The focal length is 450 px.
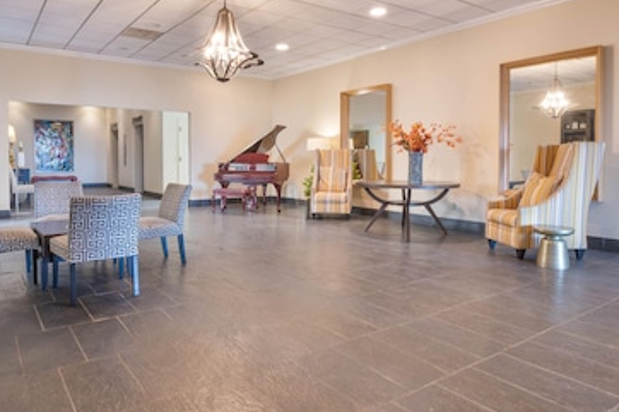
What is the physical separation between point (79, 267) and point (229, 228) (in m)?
2.65

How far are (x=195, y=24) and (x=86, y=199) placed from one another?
156 inches

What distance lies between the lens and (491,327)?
2.88m

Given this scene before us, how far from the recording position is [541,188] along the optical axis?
16.3 ft

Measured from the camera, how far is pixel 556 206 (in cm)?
467

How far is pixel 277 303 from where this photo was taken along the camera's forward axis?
3.29 metres

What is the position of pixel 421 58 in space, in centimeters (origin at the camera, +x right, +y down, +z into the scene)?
(176, -235, 695)

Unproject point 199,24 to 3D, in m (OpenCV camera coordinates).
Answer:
(-1.58, -2.60, 6.11)

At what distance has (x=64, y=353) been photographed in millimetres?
2440

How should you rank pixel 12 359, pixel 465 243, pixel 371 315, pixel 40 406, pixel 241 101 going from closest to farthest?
pixel 40 406
pixel 12 359
pixel 371 315
pixel 465 243
pixel 241 101

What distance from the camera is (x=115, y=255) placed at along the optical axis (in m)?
3.33

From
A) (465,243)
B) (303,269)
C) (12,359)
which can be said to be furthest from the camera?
(465,243)

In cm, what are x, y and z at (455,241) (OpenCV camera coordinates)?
(182, 42, 574)

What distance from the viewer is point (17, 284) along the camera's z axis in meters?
3.67

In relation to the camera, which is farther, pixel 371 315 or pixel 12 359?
pixel 371 315

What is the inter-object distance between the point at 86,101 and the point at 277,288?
642 centimetres

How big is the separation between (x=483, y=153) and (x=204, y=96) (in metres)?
5.85

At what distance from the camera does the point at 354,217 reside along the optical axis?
7.96 m

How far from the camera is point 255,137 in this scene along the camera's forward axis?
33.3 ft

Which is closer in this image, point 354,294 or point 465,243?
point 354,294

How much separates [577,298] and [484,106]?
3.38m

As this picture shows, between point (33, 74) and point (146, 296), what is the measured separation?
6.25m

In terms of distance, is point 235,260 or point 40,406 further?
point 235,260
